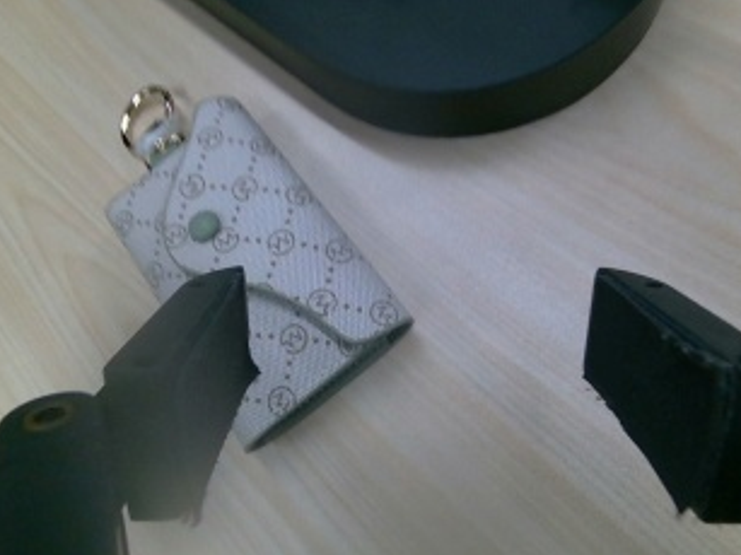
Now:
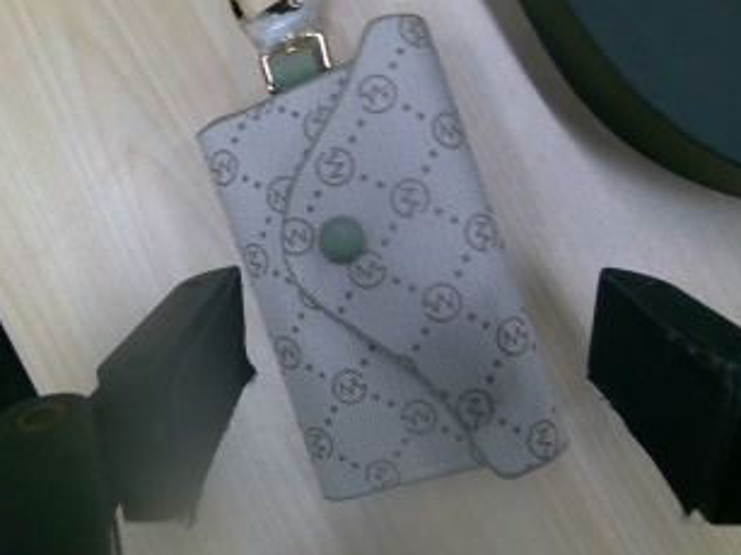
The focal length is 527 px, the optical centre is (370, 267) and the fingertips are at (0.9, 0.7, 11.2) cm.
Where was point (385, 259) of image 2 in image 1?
[236, 229]
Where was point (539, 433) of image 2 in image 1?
[378, 309]
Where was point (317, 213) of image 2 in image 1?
[185, 217]
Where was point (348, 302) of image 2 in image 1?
[217, 264]
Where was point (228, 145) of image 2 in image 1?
[125, 207]
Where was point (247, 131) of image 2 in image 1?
[137, 195]
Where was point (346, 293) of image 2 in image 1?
[214, 258]
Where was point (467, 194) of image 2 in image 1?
[282, 174]
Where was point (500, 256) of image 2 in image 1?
[316, 206]
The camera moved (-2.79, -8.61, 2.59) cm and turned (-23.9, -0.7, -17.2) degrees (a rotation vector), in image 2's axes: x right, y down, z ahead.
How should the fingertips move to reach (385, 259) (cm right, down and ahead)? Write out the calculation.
In image 1: (236, 229)
Lens distortion: small
With the camera's turn undone = (236, 229) rotated by (23.9, 0.7, 17.2) degrees = (280, -55)
Shift in y = -55 - 259 = -314 px
Pixels from centre = -55 - 267 = -322 px
Depth = (focal length · move down - pixels from centre · move ahead) / shift = (527 · (-8.61) - (-322) · 2.59) / (-314) = (-4537.47 - (-833.98)) / (-314) = -3703.49 / (-314) = 11.8 cm
Right of the camera = (x - centre x) · depth / focal length = (385 - 370) · 11.8 / 527 = 0.3 cm
Down from the camera = (y - centre y) · depth / focal length = (259 - 267) · 11.8 / 527 = -0.2 cm
From the fingertips = (right, down, depth) - fingertips = (0.3, -0.2, 11.8) - (0.9, 0.7, 11.2) = (-0.6, -0.9, 0.6) cm
Between the fingers? maybe
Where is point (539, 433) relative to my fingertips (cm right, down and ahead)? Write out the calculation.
In image 1: (378, 309)
Lens distortion: small
With the camera's turn undone = (378, 309) rotated by (23.9, 0.7, 17.2) degrees = (406, 87)
Shift in y = 87 - 433 = -346 px
Pixels from centre = 87 - 267 = -180 px
Depth = (focal length · move down - pixels from centre · move ahead) / shift = (527 · (-8.61) - (-180) · 2.59) / (-346) = (-4537.47 - (-466.2)) / (-346) = -4071.27 / (-346) = 11.8 cm
Right of the camera = (x - centre x) · depth / focal length = (539 - 370) · 11.8 / 527 = 3.8 cm
Down from the camera = (y - centre y) · depth / focal length = (433 - 267) · 11.8 / 527 = 3.7 cm
From the fingertips = (right, down, depth) - fingertips = (3.8, 3.7, 11.8) - (0.9, 0.7, 11.2) = (2.9, 3.0, 0.6) cm
Between the fingers? no
